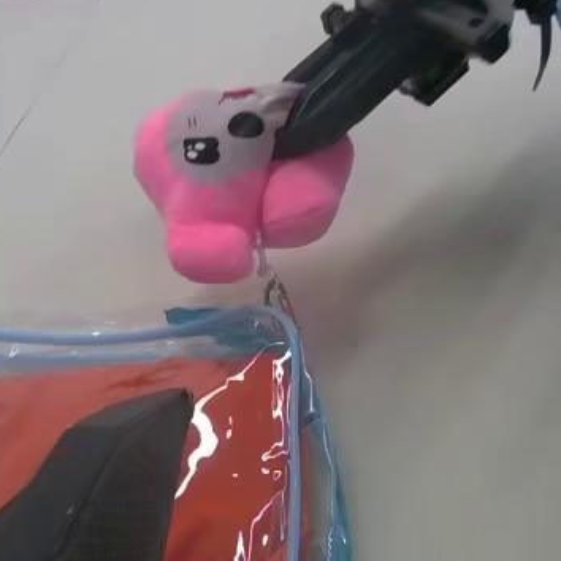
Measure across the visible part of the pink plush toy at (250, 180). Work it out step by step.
Real span ~ 6.4 cm
Opposite edges: (205, 90), (283, 246)
Span in pixels = sqrt((283 - 205)**2 + (246 - 90)**2) = 174 px
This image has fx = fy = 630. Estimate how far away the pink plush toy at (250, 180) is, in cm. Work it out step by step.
Distance = focal length * real span / span in pixels = 630 * 6.4 / 174 = 23.2 cm
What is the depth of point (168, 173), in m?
0.230
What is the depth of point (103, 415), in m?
0.082
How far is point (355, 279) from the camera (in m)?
0.317
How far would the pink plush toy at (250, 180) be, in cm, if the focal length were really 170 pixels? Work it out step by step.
Distance = focal length * real span / span in pixels = 170 * 6.4 / 174 = 6.3 cm
